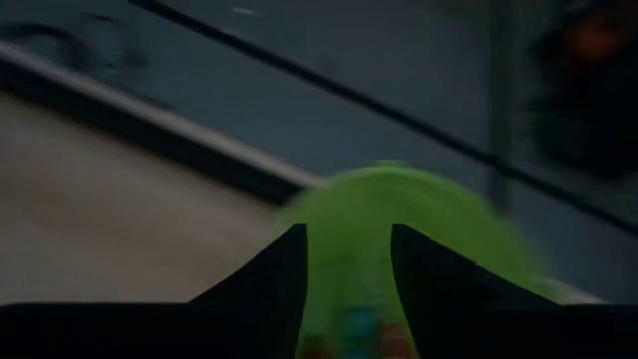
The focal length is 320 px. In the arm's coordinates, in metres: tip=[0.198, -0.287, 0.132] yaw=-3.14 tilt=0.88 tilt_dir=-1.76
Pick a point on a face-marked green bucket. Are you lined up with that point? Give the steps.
Face-marked green bucket: pixel (387, 199)
Where the gripper would land if lowered straight down: (290, 302)
Gap right in the picture ≈ 0.039 m
Gap up in the picture ≈ 0.043 m
Picture right, in the arm's axes = (cos(yaw), sin(yaw)) = (cos(-3.14), sin(-3.14)) = (-1.000, -0.002)
Picture up, in the arm's axes = (-sin(yaw), cos(yaw)) = (0.002, -1.000)
Move = gap right × picture right + gap up × picture up = 0.039 × (-1.000, -0.002) + 0.043 × (0.002, -1.000) = (-0.039, -0.043) m
Goal = tip + move = (0.198, -0.287) + (-0.039, -0.043) = (0.159, -0.330) m
Distance to move = √((-0.039)² + (-0.043)²) = 0.058 m
Lined up (within 0.02 m)? 0.058 ≥ 0.02, so no
